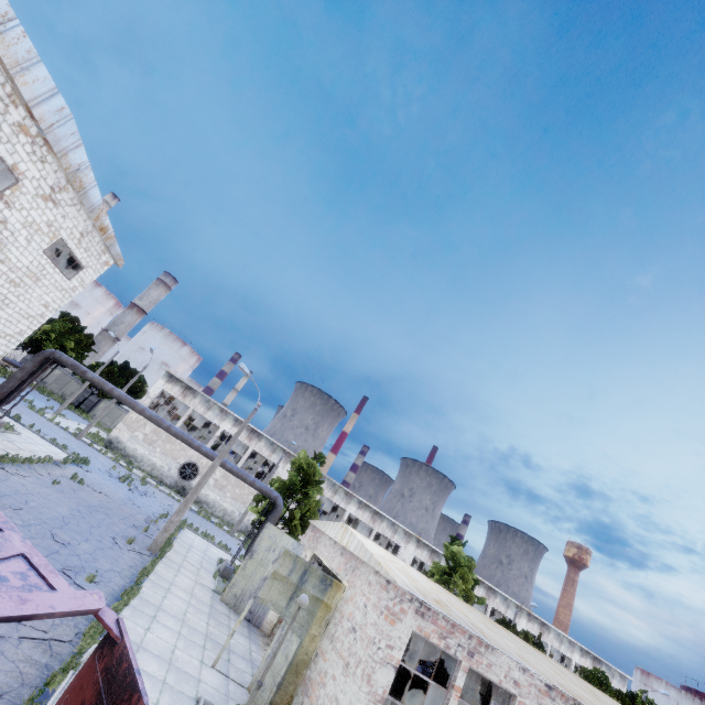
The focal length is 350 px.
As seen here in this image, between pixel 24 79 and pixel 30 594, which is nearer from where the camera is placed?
pixel 30 594

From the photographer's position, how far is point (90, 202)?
1636 centimetres

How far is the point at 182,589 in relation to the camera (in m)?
15.5

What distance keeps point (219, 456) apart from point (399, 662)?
13.6 metres

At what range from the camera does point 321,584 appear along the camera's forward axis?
12.5 metres

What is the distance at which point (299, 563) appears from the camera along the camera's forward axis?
12547mm

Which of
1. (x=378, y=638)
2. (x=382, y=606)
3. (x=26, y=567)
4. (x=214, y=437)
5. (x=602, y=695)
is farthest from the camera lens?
(x=214, y=437)

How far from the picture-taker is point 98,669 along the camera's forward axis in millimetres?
3951

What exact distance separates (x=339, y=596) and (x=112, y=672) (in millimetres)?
10347

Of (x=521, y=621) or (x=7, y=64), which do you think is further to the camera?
(x=521, y=621)

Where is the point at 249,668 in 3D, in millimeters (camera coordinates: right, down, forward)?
(-3709, 11366, 12695)

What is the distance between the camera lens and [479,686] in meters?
12.4

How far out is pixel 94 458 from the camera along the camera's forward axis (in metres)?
29.4

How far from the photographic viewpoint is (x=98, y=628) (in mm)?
9109

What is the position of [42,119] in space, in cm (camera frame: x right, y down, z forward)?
(-1086, -816, 1234)

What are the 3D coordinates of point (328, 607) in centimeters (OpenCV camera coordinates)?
(-83, 890, 1230)

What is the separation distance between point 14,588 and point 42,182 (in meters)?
16.5

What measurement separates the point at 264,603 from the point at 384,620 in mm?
4616

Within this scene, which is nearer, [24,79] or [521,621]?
[24,79]

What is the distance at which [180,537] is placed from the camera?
75.8 feet

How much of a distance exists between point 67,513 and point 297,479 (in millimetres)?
12947

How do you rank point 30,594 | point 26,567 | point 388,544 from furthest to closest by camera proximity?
point 388,544 → point 26,567 → point 30,594

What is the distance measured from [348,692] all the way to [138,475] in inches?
1268
